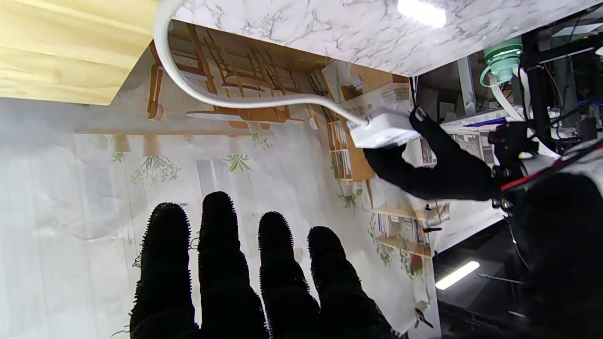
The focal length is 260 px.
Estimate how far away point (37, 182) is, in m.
0.45
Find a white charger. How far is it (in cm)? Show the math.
Location: (388, 131)
Edge pixels: (352, 140), (409, 118)
Size in pixels = sqrt((409 - 352)**2 + (140 - 118)**2) = 61 px
True size ~ 7.1 cm
Depth = focal length * true size / size in pixels = 260 * 7.1 / 61 = 30.3 cm
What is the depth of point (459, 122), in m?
2.27
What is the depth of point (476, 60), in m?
2.13
